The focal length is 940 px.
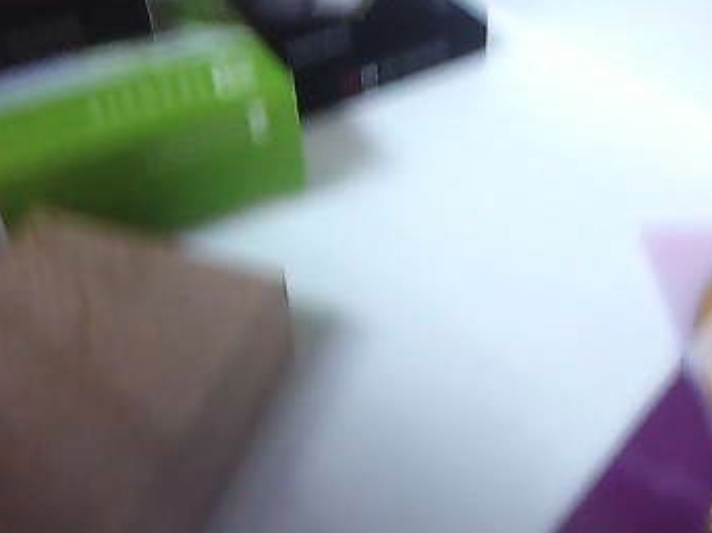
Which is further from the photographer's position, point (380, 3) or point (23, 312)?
point (380, 3)

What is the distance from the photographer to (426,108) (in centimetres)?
38.7

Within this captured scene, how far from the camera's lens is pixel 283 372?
11.46 inches

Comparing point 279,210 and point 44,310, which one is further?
point 279,210

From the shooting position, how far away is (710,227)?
32.7cm

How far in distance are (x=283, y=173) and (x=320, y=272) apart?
42 mm

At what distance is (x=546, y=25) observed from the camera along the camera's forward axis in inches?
16.26

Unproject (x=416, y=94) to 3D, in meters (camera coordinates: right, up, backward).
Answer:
(0.025, 0.073, -0.396)

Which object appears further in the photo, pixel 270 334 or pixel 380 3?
pixel 380 3

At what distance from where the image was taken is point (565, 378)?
11.27 inches

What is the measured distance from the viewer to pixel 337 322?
12.08 inches

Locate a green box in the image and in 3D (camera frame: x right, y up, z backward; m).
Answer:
(69, 160), at (-0.085, 0.032, -0.296)

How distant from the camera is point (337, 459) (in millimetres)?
272

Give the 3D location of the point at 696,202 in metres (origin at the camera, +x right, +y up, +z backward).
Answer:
(0.126, 0.023, -0.338)

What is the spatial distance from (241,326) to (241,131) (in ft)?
0.278

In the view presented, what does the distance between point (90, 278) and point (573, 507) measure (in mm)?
148

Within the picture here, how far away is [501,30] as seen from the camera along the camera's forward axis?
426mm

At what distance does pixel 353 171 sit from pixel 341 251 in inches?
1.74
